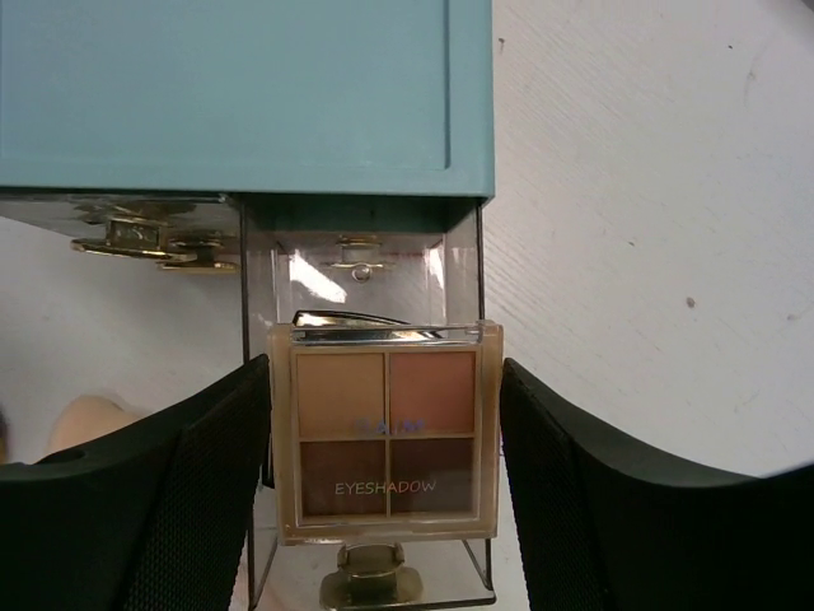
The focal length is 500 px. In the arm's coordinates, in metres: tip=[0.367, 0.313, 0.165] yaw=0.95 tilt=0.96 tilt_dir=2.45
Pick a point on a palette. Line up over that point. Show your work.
Palette: pixel (386, 439)
Going straight down, the gripper lands at: (386, 368)
Gap right in the picture: about 0.000 m
Gap up in the picture: about -0.020 m
Picture right, in the arm's axes = (cos(yaw), sin(yaw)) = (cos(0.95), sin(0.95)) = (0.582, 0.813)
Picture up, in the arm's axes = (-sin(yaw), cos(yaw)) = (-0.813, 0.582)
Move = gap right * picture right + gap up * picture up = 0.000 * (0.582, 0.813) + (-0.020) * (-0.813, 0.582) = (0.016, -0.012) m
New position = tip + move = (0.367, 0.313) + (0.016, -0.012) = (0.383, 0.301) m
Length of the move = sqrt(0.016^2 + (-0.012)^2) = 0.02000 m
Lined up to begin with (within 0.02 m)? 0.02000 >= 0.02, so no
